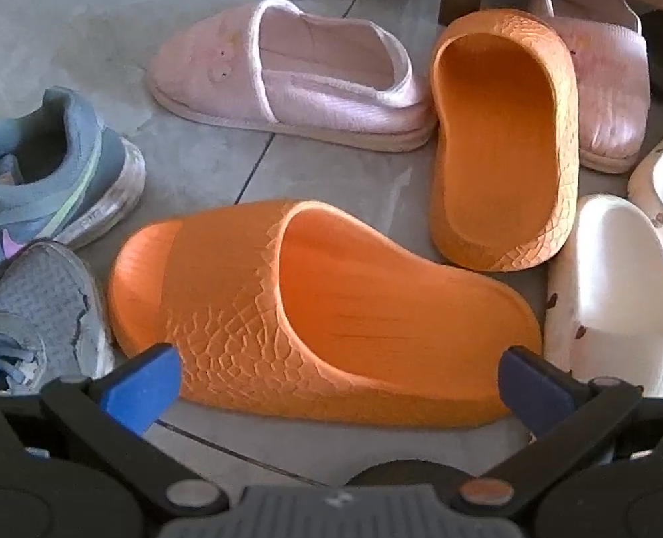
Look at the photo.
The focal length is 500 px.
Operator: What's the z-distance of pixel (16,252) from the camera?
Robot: I'd estimate 26.3 centimetres.
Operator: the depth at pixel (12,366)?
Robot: Pixel (12,366) sits about 22.0 centimetres away.
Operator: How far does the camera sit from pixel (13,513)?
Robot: 4.8 centimetres or so.
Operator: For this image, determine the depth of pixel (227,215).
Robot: Depth: 25.3 centimetres.
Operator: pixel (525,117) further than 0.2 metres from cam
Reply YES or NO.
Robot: YES
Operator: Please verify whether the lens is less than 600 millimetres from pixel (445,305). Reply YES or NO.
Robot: YES
